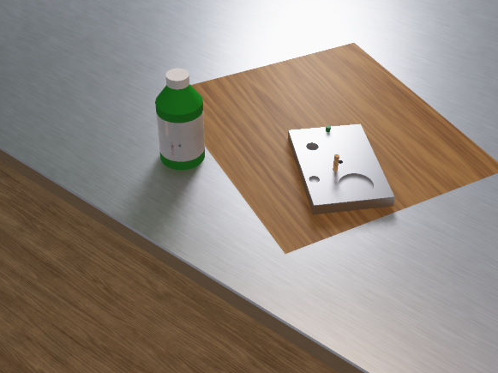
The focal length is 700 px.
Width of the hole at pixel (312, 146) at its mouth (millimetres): 18
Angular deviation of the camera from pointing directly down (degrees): 48
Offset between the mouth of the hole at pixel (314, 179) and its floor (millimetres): 4
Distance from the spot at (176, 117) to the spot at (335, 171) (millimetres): 226
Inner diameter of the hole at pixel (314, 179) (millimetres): 15
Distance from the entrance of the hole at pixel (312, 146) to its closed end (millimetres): 7
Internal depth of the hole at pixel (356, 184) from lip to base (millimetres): 3
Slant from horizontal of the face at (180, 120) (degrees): 90
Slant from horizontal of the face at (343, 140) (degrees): 0
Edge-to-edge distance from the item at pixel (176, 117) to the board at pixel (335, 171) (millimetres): 124
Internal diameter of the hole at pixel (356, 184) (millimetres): 47
